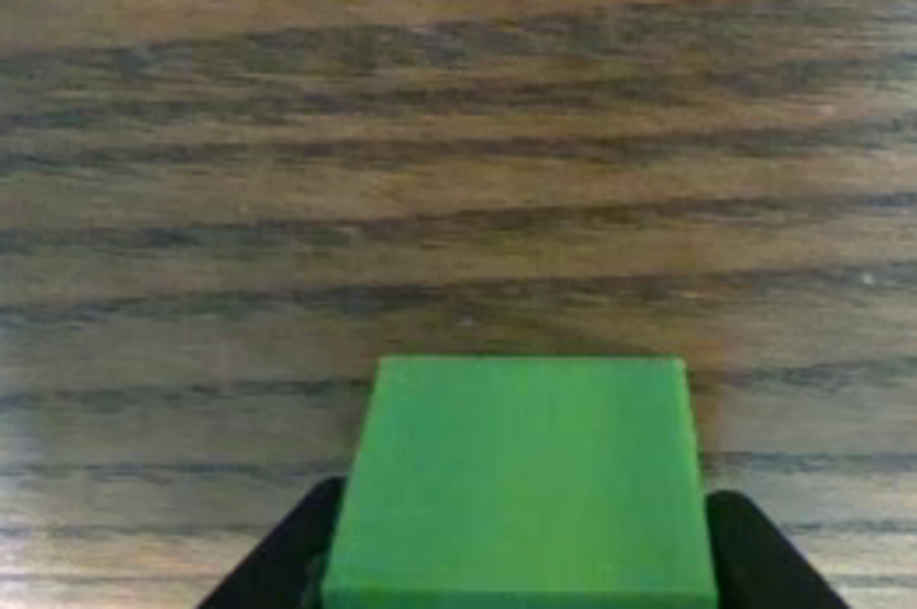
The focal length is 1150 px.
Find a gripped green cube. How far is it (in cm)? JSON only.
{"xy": [516, 593], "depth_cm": 7.2}
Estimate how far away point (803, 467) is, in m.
0.102
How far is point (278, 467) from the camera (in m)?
0.104
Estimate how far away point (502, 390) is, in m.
0.091
